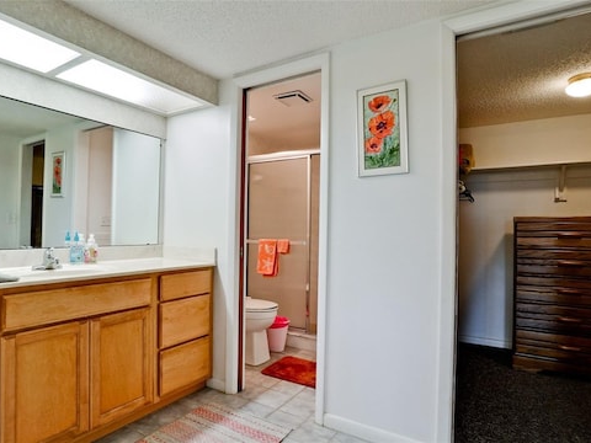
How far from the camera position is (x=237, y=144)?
2324 mm

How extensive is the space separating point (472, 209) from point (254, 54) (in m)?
2.66

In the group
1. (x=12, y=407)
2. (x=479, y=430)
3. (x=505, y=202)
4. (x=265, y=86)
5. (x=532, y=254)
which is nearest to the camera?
(x=12, y=407)

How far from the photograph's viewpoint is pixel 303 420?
1.98m

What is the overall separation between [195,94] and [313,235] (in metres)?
1.68

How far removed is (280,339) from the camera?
10.2 feet

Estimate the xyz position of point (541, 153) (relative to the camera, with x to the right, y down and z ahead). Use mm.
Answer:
(2241, -624, 3137)

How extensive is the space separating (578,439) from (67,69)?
335 centimetres

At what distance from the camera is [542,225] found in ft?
8.98

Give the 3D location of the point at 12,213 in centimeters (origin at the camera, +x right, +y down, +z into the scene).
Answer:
(-153, -4, 192)

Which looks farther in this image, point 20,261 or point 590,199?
point 590,199

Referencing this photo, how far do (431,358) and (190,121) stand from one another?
7.08ft

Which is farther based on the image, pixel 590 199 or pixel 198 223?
pixel 590 199

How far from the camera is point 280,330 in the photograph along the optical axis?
10.1 ft

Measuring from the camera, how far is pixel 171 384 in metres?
2.08

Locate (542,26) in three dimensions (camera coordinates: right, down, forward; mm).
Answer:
(1149, -908, 1600)

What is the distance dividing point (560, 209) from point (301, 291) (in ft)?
8.26

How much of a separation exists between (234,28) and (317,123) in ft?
5.76

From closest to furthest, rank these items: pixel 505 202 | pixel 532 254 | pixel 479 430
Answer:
1. pixel 479 430
2. pixel 532 254
3. pixel 505 202

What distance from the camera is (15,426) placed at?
56.2 inches

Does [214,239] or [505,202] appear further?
[505,202]

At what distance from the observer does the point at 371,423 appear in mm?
1797

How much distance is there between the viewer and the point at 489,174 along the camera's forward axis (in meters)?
3.46
